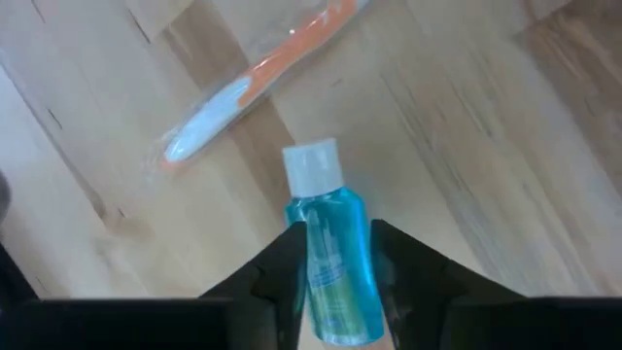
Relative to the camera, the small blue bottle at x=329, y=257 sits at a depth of 0.121 metres.
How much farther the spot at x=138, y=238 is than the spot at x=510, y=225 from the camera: 0.056 metres.
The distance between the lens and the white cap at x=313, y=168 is 0.123 metres.
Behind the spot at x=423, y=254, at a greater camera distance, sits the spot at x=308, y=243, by 0.045 metres.
